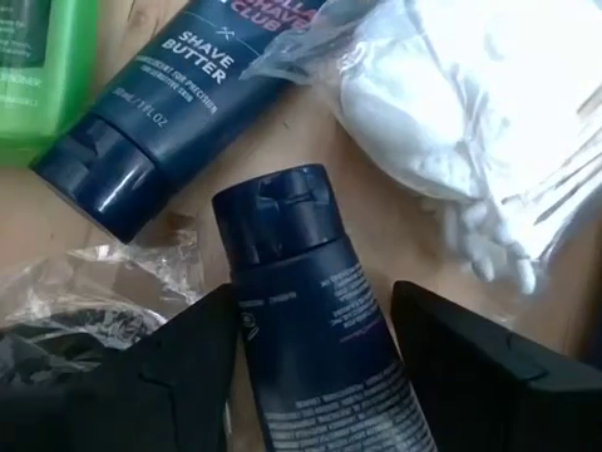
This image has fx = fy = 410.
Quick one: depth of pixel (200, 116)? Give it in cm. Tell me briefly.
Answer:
The camera sees pixel (200, 116) at a depth of 8.8 centimetres.
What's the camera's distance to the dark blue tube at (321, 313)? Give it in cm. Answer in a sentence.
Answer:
The dark blue tube at (321, 313) sits 8.2 centimetres from the camera.
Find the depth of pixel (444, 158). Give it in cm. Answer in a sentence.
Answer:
In this image, the depth of pixel (444, 158) is roughly 8.2 centimetres.
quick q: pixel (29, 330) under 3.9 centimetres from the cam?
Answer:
No
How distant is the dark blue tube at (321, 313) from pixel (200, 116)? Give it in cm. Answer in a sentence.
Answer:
The real-world distance between pixel (200, 116) and the dark blue tube at (321, 313) is approximately 4.9 centimetres.
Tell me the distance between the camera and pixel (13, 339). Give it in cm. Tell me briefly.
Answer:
Measured from the camera, pixel (13, 339) is 9.3 centimetres away.
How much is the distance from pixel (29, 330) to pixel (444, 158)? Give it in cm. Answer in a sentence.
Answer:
A straight line from pixel (29, 330) to pixel (444, 158) would be 10.2 centimetres long.
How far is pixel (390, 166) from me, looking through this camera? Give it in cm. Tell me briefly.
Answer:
The camera's distance to pixel (390, 166) comes out to 8.9 centimetres.
